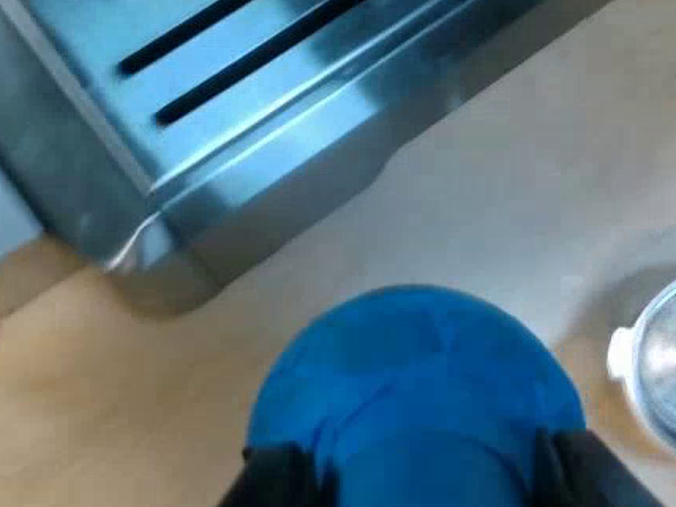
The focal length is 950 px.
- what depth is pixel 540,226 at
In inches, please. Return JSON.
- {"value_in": 12.0}
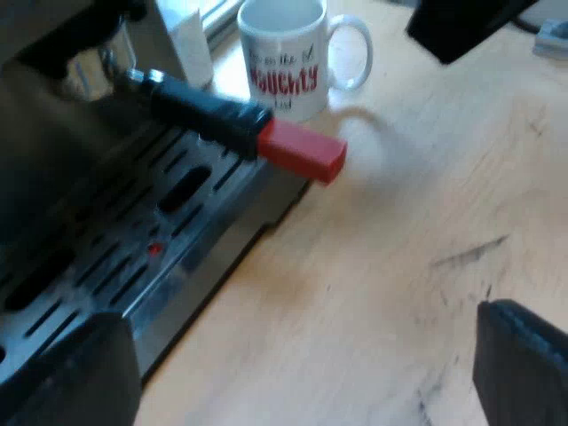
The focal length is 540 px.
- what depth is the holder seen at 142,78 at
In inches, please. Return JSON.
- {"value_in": 12.6}
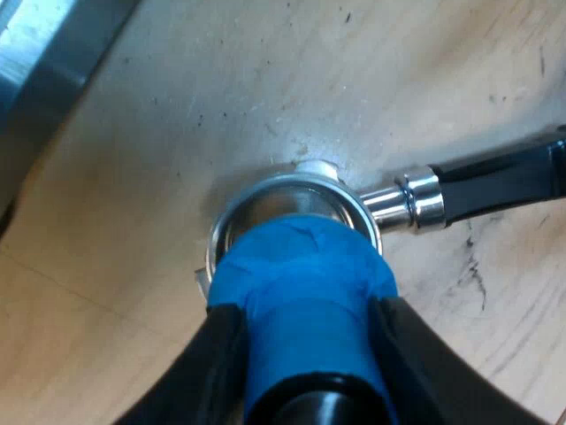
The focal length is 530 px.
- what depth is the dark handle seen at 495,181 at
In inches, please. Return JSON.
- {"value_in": 7.9}
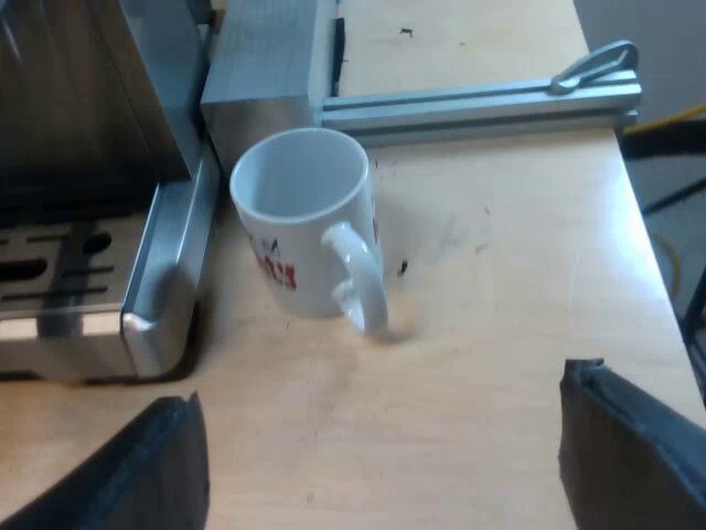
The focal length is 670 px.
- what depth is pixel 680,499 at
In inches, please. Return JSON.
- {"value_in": 3.0}
